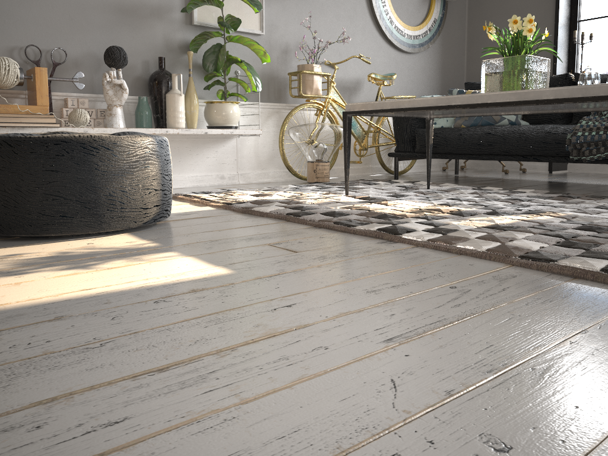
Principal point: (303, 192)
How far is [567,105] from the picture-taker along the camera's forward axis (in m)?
2.18

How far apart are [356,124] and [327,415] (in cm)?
381

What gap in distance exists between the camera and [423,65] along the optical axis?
201 inches

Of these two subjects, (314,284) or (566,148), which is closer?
(314,284)

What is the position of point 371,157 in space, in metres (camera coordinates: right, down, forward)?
(0.61, -0.31, 4.74)

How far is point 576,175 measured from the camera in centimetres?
458

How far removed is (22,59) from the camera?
292cm

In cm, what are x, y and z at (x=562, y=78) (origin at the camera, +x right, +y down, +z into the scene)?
(183, -81, 372)

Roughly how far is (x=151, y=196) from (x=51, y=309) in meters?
0.90

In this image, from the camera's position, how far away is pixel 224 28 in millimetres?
3481

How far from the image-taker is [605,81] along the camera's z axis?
347 cm

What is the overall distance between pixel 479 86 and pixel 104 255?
3521 mm

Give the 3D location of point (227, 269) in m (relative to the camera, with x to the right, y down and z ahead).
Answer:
(-0.19, 0.19, 1.31)

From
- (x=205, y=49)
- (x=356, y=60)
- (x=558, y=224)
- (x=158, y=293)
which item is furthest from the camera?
(x=356, y=60)

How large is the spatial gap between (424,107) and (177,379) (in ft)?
6.20

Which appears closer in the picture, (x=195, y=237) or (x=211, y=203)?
(x=195, y=237)

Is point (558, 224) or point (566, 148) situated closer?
point (558, 224)

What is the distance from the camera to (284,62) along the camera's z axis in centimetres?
405

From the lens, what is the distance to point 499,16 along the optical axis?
17.0ft

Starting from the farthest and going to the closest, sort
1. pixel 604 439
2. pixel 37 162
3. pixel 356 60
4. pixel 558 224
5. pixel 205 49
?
pixel 356 60, pixel 205 49, pixel 558 224, pixel 37 162, pixel 604 439

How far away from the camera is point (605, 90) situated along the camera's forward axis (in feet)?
5.82

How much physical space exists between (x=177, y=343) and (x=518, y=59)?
6.59 feet

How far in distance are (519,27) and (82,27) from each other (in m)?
2.41
